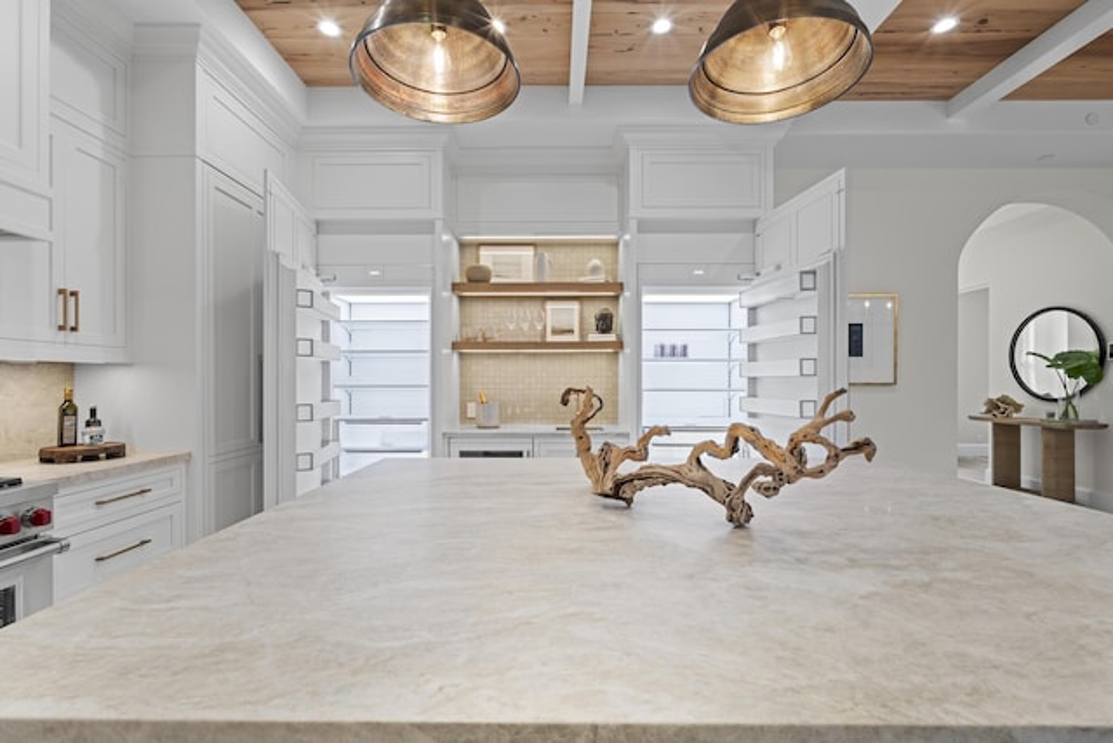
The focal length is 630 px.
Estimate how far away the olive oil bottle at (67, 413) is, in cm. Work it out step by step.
Endpoints: (69, 387), (67, 446)
Actual size ≈ 22.7 cm
Size in the image = √((69 − 67)² + (446 − 387)²) = 59 px
Depth = focal length × actual size / size in the image = 630 × 22.7 / 59 = 242.4 cm
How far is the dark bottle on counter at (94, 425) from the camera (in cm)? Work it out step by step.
Endpoints: (93, 405), (93, 445)
Actual size ≈ 15.6 cm
Size in the image = 445 − 405 = 40 px
Depth = focal length × actual size / size in the image = 630 × 15.6 / 40 = 245.7 cm
